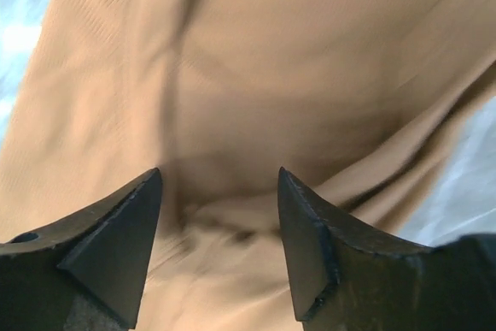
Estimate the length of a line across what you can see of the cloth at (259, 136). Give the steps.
Physical size ≈ 21.4 cm
Opposite edges: (6, 136), (456, 136)
Size in pixels = 456 − 6 = 450 px
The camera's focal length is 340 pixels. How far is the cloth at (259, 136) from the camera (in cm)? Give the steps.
Distance = focal length × physical size ÷ size in pixels = 340 × 21.4 ÷ 450 = 16.2 cm
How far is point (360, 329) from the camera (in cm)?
6.2
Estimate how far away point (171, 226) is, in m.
0.17
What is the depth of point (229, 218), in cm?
16.6
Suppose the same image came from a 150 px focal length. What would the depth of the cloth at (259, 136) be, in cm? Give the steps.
Distance = focal length × physical size ÷ size in pixels = 150 × 21.4 ÷ 450 = 7.1 cm
